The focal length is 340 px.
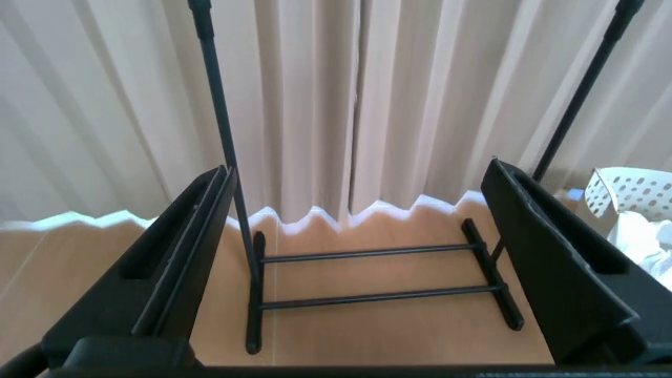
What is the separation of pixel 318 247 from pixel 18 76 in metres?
0.97

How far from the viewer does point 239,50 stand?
0.88m

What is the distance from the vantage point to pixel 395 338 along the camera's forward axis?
3.225ft

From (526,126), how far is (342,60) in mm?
677

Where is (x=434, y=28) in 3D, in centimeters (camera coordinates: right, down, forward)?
(24.9, -40.0, 85.9)

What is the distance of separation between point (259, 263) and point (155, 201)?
45.0 centimetres

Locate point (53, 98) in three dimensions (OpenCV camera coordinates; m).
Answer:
(-0.772, -0.248, 0.933)

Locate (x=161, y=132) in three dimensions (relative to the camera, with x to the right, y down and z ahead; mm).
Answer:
(-516, -166, 1019)

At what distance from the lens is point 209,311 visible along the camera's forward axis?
1.04m

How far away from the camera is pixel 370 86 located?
0.94 m

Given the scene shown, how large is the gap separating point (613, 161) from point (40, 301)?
2035 millimetres

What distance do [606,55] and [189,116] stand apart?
39.34 inches

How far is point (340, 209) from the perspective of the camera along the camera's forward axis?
1.22 m

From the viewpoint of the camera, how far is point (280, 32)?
0.83 meters

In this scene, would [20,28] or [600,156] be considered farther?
[600,156]

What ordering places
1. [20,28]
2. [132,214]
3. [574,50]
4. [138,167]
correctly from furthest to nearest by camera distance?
[132,214] → [138,167] → [574,50] → [20,28]

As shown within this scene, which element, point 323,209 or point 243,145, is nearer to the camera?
point 243,145

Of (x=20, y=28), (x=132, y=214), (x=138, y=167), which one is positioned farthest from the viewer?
(x=132, y=214)

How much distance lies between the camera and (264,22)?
82.3cm

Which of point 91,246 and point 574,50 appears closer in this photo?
point 574,50

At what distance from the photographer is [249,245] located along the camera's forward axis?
938 millimetres

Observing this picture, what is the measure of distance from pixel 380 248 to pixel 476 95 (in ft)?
1.93

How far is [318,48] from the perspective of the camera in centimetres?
90.3
